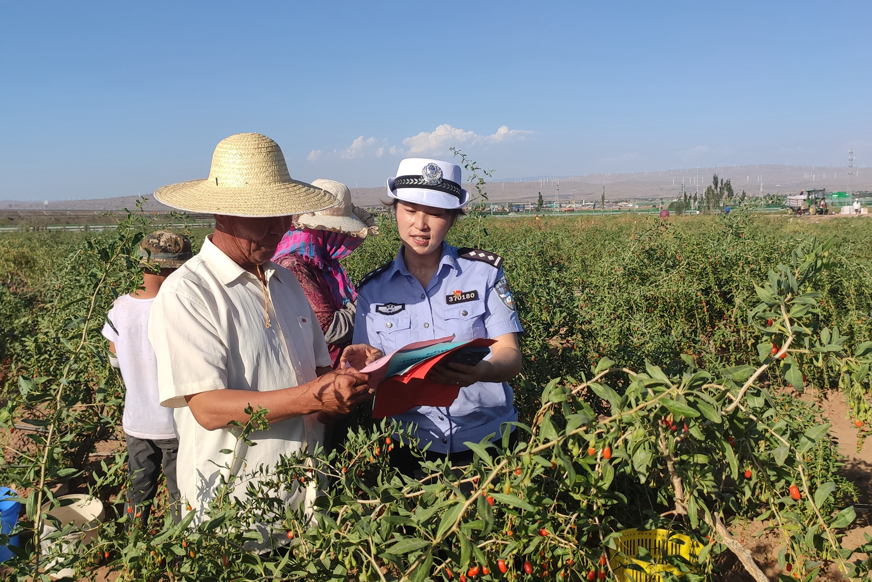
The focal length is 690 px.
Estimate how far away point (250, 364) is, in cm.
170.7
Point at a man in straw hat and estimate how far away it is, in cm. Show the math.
Pixel: (247, 325)
Edges: (243, 133), (268, 545)
Span in the image = √((268 − 243)² + (545 − 133)²) = 413 px
Physical span ≈ 103.7 cm
Distance = focal length × physical span / span in the image = 690 × 103.7 / 413 = 173.3 cm
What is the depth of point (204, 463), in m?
1.684
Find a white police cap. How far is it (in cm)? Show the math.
Pixel: (428, 183)
Edges: (388, 178), (468, 193)
Span in the image = √((468 − 388)² + (193 − 178)²) = 81 px
Physical span ≈ 25.7 cm
Distance = focal length × physical span / span in the image = 690 × 25.7 / 81 = 218.9 cm
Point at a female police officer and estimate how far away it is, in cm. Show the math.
Pixel: (443, 310)
Edges: (414, 158), (469, 459)
Span in the image = √((469 − 414)² + (459 − 158)²) = 306 px
Physical span ≈ 96.7 cm
Distance = focal length × physical span / span in the image = 690 × 96.7 / 306 = 218.0 cm
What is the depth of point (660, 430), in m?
1.268
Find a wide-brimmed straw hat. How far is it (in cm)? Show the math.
Pixel: (247, 183)
Edges: (158, 189), (334, 196)
Span in the image = √((334 − 158)² + (196 − 189)²) = 176 px
Physical span ≈ 47.3 cm
Distance = focal length × physical span / span in the image = 690 × 47.3 / 176 = 185.4 cm
